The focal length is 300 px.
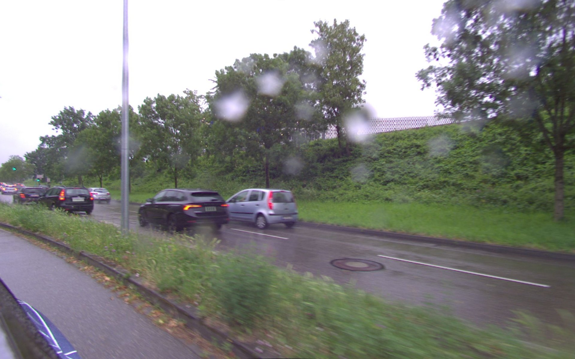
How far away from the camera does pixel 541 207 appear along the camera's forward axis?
12.5 metres

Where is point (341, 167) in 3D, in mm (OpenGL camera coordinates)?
(4936, 869, -25402)

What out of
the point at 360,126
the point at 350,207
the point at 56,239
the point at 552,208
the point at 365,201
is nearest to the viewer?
the point at 56,239

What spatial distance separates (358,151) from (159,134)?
19245mm

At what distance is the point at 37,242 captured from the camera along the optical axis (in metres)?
7.88

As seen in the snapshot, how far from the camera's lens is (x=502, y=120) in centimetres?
1128

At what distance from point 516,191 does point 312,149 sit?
20005 mm

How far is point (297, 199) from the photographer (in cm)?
1131

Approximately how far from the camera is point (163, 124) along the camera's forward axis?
29.2 metres

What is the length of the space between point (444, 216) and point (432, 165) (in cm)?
881

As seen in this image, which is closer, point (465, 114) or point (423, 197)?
point (465, 114)

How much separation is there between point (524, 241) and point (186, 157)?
96.2 feet

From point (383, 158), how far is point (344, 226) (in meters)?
13.9

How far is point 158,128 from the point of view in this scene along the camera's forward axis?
28612 mm

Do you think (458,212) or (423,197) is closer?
(458,212)

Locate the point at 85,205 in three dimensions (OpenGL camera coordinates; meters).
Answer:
(-10.09, -1.31, -15.23)

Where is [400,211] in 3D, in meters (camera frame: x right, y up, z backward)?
(5.49, -1.49, -13.98)

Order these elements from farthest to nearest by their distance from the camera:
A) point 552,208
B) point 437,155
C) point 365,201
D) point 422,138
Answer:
point 422,138 > point 437,155 > point 365,201 > point 552,208

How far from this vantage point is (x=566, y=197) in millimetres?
12464

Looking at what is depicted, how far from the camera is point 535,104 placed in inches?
340

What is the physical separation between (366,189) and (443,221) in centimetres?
753

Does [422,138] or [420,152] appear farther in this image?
[422,138]

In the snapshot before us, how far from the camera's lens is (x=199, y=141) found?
30.7m
